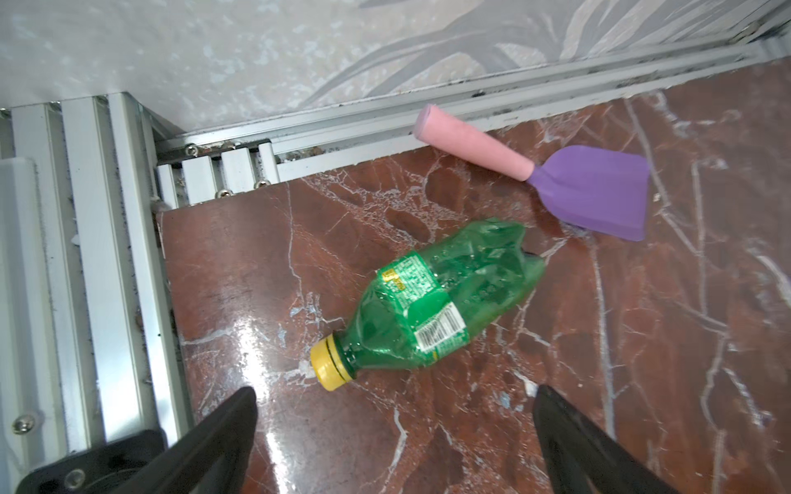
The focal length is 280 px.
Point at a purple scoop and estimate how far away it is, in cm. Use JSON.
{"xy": [589, 182], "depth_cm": 23.4}
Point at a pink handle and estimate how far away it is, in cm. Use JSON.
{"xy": [441, 129], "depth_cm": 20.7}
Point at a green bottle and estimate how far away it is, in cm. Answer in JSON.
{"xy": [432, 299], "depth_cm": 17.6}
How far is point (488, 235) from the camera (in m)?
0.189
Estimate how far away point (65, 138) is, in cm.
19.8
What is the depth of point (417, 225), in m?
0.224
